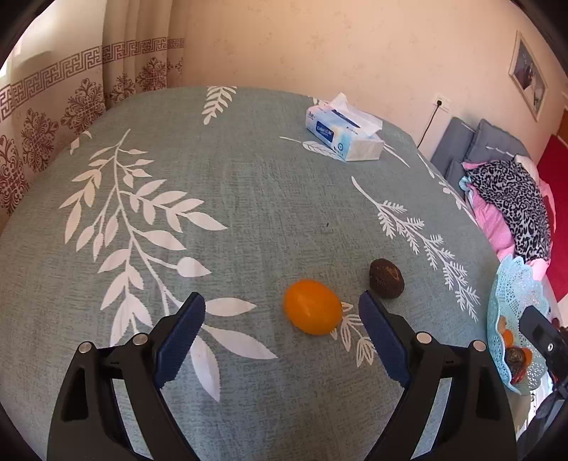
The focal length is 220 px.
Tell me the distance from the viewpoint to the tissue box at (342, 132).
Answer: 12.1 inches
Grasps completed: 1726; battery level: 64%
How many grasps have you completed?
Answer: I have completed 1726 grasps.
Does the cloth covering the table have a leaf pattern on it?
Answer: Yes, it does.
Now find how far the tissue box at (342, 132) is from the spot at (386, 282).
Answer: 9.5 inches
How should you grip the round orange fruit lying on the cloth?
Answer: Gently, so it isn't squashed.
Distance from camera to the spot at (386, 282) minus distance to the small orange fruit at (312, 307): what is it?
Answer: 1.3 inches
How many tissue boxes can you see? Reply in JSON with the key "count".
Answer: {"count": 1}
